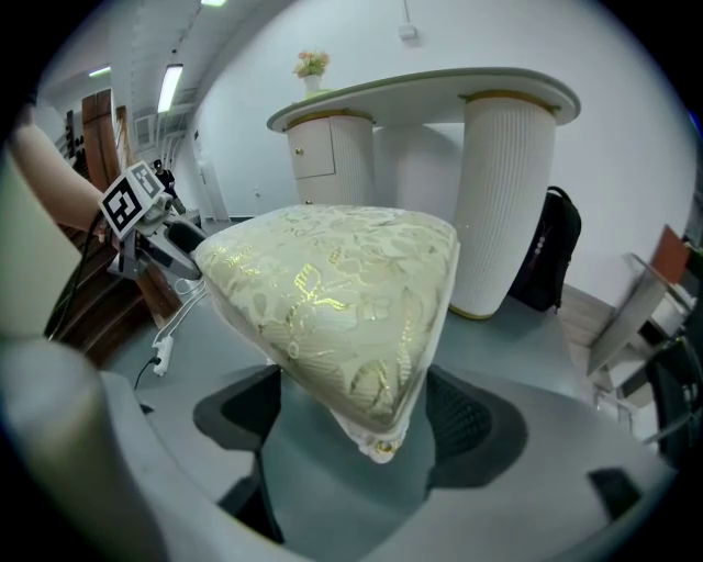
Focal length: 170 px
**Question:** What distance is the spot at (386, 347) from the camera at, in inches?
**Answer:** 2.6 in

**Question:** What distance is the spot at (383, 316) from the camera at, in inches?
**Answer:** 2.9 in

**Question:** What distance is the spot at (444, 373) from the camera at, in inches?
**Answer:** 2.5 in

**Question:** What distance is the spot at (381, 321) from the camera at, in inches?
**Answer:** 2.9 in

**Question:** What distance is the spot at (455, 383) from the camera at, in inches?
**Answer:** 2.2 in

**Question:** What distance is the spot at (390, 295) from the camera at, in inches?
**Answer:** 3.3 in

